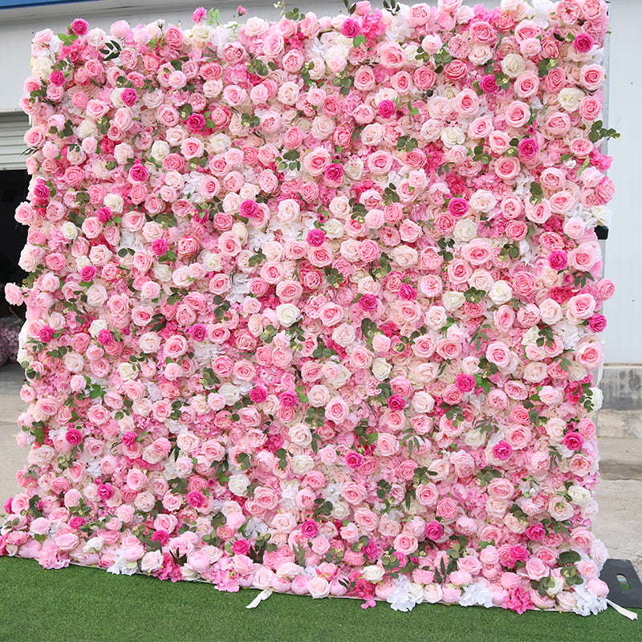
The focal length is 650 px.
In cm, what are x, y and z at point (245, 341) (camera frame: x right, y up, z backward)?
(-32, -9, -276)

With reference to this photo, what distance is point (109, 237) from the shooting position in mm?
2900

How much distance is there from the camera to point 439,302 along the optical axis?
105 inches

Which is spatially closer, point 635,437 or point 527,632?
point 527,632

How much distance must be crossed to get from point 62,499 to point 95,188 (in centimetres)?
146

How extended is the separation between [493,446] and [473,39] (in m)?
1.61

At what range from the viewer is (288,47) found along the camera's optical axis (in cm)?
271

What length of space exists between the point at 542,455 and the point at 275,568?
1.21 m

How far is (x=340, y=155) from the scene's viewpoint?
2691 mm

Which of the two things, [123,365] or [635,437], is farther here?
[635,437]

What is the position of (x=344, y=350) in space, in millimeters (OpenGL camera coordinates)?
(100, -124, -2738)

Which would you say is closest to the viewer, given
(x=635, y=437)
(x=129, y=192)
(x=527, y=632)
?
(x=527, y=632)

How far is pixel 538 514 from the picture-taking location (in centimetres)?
268

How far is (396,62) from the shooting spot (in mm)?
2564

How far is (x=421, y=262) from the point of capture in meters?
2.64

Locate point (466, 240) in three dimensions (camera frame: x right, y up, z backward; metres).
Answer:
(0.58, 0.32, -2.60)

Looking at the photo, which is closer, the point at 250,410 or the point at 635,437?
the point at 250,410

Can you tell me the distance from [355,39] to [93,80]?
3.87ft

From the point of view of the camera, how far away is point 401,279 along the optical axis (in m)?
2.66

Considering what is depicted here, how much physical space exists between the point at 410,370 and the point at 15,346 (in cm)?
743

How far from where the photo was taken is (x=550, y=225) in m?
2.57

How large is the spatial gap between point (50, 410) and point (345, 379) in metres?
1.38

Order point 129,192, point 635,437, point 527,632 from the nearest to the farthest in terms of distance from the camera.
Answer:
point 527,632 < point 129,192 < point 635,437
